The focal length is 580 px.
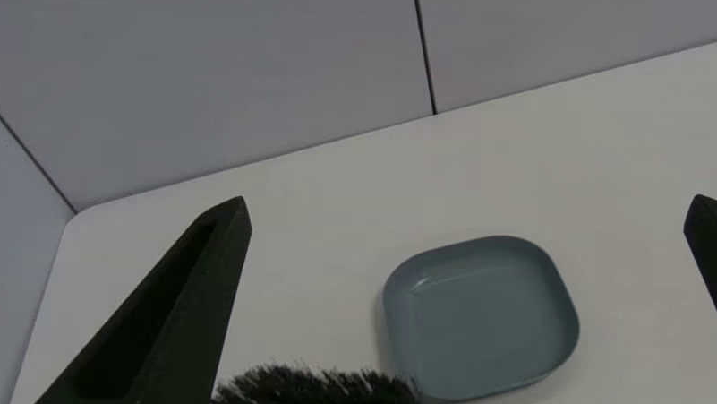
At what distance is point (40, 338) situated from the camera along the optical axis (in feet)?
1.758

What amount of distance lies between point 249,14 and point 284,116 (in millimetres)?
112

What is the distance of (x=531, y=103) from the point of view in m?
0.623

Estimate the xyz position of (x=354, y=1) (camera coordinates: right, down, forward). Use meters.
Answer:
(-0.002, -0.186, 0.554)

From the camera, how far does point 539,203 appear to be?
0.506 m

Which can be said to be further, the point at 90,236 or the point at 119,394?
the point at 90,236

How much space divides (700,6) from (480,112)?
26.5 cm

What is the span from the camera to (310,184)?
1.996 ft

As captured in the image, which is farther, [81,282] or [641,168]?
[81,282]

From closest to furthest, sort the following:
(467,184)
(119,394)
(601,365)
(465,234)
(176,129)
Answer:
(119,394), (601,365), (465,234), (467,184), (176,129)

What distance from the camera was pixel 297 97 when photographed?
0.613 m

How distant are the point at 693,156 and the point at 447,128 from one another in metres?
0.247

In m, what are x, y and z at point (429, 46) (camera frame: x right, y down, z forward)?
(0.073, -0.157, 0.589)

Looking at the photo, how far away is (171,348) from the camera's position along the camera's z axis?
0.274 ft

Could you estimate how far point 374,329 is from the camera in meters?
0.450

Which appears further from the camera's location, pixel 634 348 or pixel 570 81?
pixel 570 81

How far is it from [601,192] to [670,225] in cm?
6.9

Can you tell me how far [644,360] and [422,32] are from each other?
373 mm

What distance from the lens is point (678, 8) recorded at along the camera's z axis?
596 millimetres

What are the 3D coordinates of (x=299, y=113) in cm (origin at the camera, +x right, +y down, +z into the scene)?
(-5.9, -9.2, 62.4)

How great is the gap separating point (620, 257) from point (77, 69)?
1.661 ft

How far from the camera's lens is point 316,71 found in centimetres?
59.5

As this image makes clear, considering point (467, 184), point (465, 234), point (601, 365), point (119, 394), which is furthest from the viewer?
point (467, 184)
